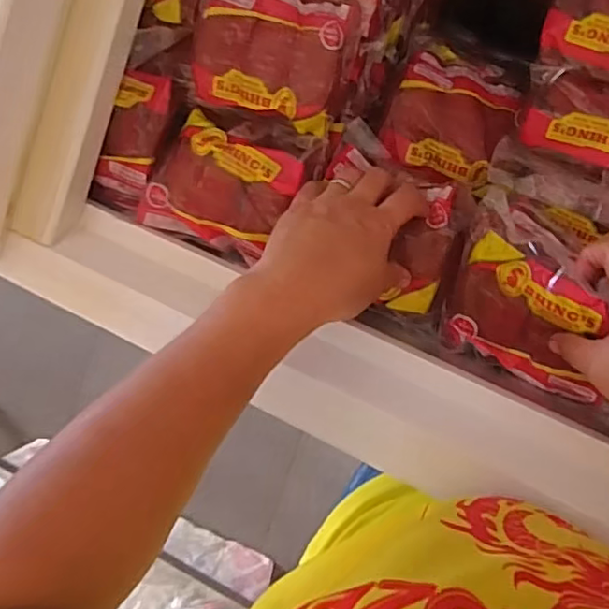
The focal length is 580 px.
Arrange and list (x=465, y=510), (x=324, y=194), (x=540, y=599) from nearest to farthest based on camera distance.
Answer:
(x=540, y=599) < (x=465, y=510) < (x=324, y=194)

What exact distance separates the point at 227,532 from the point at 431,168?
58.98 inches

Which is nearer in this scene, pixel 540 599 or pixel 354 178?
pixel 540 599

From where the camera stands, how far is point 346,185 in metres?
0.402

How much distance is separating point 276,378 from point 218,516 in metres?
1.435

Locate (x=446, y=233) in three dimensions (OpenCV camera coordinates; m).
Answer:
(0.108, -0.055, 0.424)

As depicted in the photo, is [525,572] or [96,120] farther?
[96,120]

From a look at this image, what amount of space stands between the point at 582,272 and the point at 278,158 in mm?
238

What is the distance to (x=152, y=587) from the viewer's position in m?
1.467

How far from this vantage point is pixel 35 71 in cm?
45.0

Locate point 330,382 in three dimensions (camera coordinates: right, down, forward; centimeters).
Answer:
(2.2, 5.0, 42.0)

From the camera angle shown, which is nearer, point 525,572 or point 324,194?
point 525,572

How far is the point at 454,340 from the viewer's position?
1.438 feet

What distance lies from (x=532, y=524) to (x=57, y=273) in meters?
0.400

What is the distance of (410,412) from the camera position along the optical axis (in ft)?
1.339

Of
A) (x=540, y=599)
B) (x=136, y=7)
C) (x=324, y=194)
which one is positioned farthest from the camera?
(x=136, y=7)

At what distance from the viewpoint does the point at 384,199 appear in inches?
15.46

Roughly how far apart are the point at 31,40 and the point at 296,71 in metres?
0.183

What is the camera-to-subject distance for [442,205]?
42.6cm

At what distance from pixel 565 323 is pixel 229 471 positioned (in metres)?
1.509

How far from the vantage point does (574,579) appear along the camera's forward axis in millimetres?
261

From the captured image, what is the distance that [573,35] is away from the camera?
377 millimetres

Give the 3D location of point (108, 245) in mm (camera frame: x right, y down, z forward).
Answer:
(-151, -54, 515)
